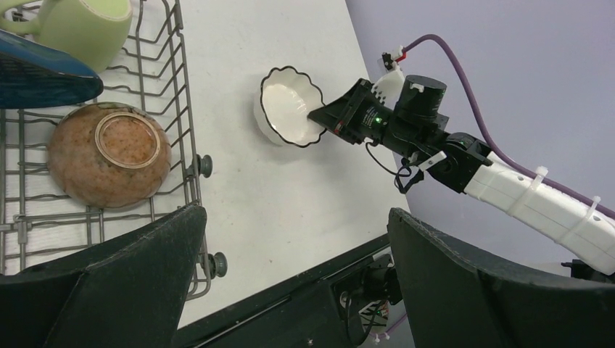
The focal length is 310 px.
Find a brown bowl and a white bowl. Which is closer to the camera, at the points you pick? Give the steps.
Brown bowl: at (107, 148), depth ≈ 32.6 cm
White bowl: at (289, 97), depth ≈ 58.3 cm
Depths: 32.6 < 58.3
Answer: brown bowl
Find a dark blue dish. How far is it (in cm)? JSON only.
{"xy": [48, 80], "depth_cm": 26.8}
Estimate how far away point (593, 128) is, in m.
0.590
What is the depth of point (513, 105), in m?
0.676
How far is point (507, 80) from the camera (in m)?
0.679
